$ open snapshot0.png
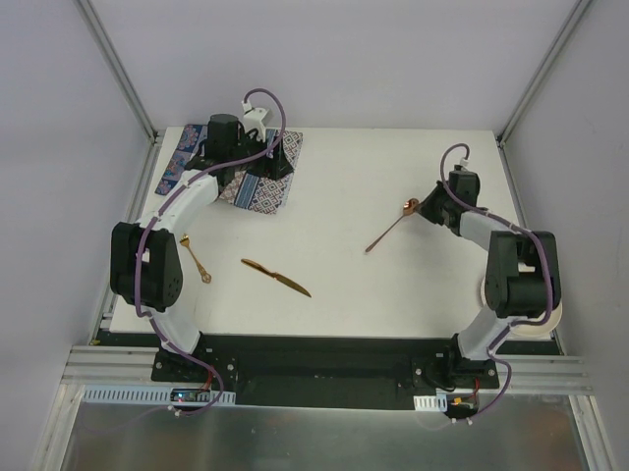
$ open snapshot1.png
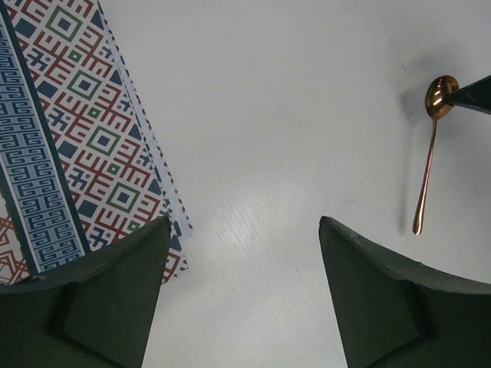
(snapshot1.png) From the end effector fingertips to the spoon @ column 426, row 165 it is 381 millimeters.
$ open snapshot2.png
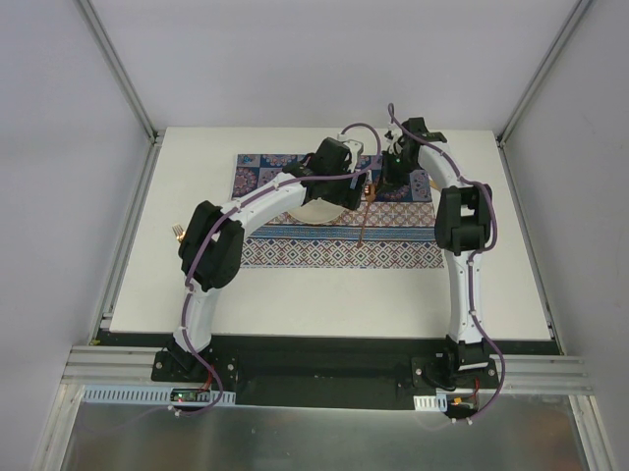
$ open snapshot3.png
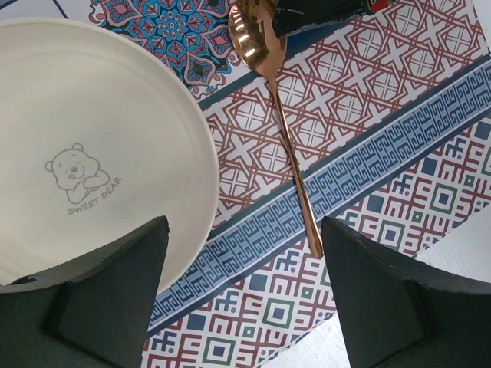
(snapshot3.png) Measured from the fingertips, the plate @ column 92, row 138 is 136 millimeters away.
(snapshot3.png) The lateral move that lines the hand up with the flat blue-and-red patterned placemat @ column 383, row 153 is 120 millimeters right.
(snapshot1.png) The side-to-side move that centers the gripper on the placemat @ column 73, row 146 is 170 millimeters left.
